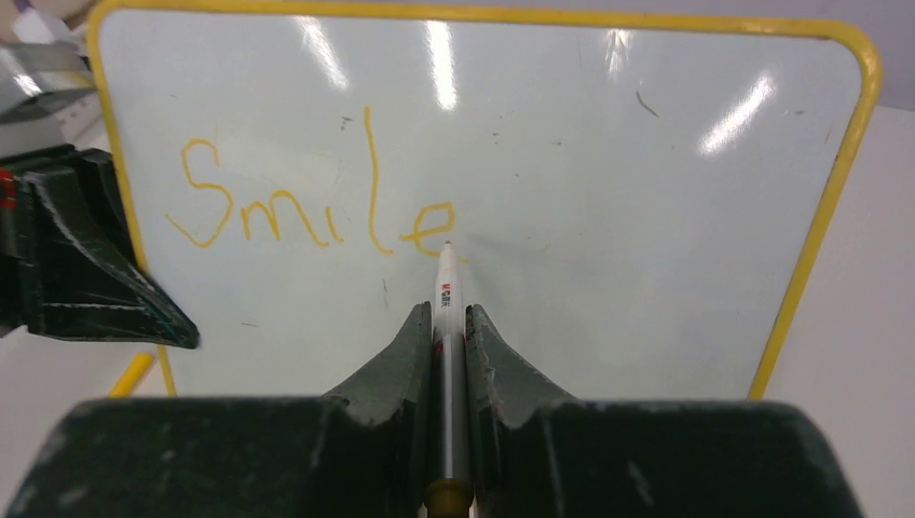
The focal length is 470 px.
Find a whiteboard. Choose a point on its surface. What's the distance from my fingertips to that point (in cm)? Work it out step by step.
Where the fingertips would meet: pixel (449, 313), depth ~ 15.0 cm
Whiteboard: pixel (611, 153), depth ~ 20.7 cm
Forward = object depth - fingertip depth = 20.7 - 15.0 = 5.7 cm
Right of the fingertips ~ 7.1 cm
Down from the fingertips ~ -6.4 cm
Distance = sqrt(forward**2 + right**2 + down**2) = sqrt(5.7**2 + 7.1**2 + (-6.4)**2) = 11.1 cm
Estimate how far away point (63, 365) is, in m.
0.377
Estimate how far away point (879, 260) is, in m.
0.417
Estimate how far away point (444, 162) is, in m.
0.223
